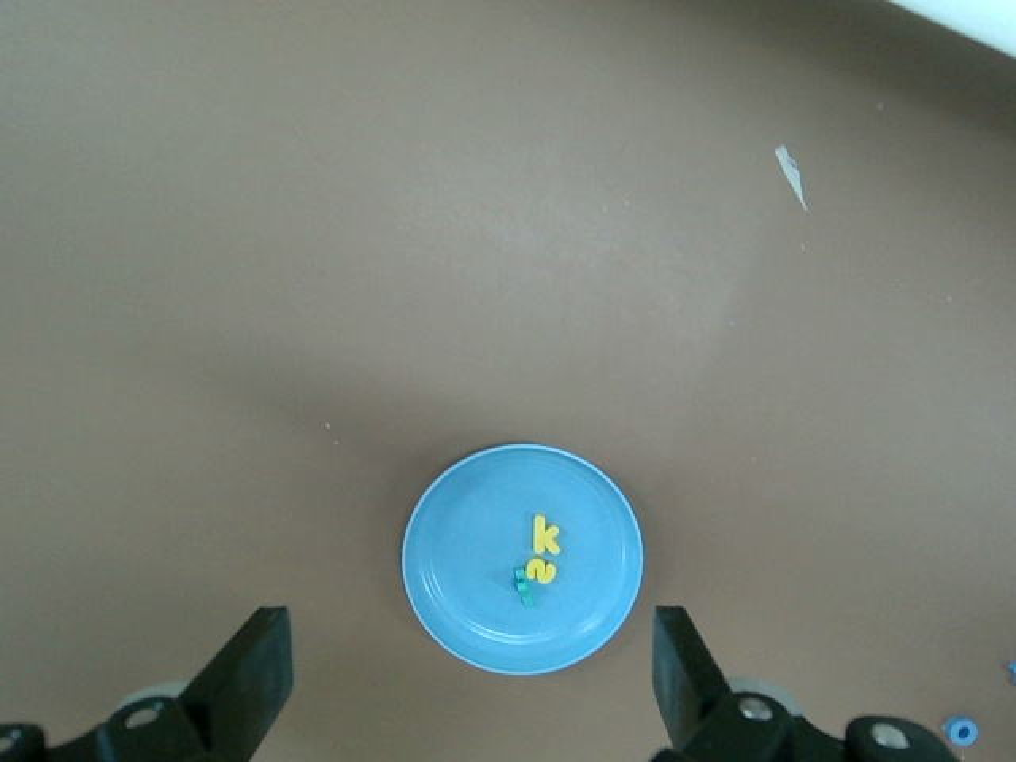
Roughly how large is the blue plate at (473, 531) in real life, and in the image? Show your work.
Actual size ≈ 19.6 cm
Opposite edges: (404, 559), (642, 559)
Size in the image = 642 − 404 = 238 px
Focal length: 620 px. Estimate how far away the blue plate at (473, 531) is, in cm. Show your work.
Distance = focal length × actual size / size in the image = 620 × 19.6 / 238 = 51.1 cm
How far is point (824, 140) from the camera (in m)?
0.49
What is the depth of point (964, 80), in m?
0.49
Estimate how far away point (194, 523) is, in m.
0.52
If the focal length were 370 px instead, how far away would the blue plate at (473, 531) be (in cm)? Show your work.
Distance = focal length × actual size / size in the image = 370 × 19.6 / 238 = 30.5 cm
